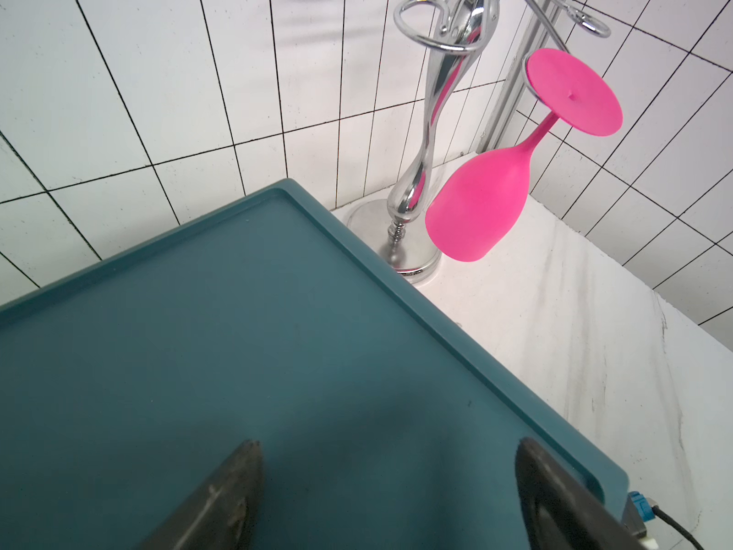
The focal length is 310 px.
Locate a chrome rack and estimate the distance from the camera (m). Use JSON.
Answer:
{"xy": [426, 142], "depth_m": 0.334}

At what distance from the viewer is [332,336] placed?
0.417ft

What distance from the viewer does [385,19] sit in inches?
13.72

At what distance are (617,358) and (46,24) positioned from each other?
63.0 centimetres

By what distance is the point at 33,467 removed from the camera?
0.302 ft

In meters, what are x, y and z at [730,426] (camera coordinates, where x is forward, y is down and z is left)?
(0.364, 0.179, -0.460)

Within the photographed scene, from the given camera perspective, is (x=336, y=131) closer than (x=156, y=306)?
No

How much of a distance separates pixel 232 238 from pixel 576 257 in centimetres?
53.8

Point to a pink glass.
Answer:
[479, 210]

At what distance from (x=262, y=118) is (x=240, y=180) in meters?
0.073

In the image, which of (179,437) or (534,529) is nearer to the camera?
(534,529)

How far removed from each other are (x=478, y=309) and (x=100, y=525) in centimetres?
39.9

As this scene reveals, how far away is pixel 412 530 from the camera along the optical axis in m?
0.095

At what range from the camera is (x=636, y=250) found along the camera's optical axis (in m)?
0.509

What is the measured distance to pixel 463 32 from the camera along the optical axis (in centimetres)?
23.7

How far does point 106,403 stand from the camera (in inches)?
4.10

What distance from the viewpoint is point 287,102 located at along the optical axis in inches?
13.51

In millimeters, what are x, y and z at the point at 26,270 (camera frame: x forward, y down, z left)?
(295, -4, 307)

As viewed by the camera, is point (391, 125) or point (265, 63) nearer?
point (265, 63)
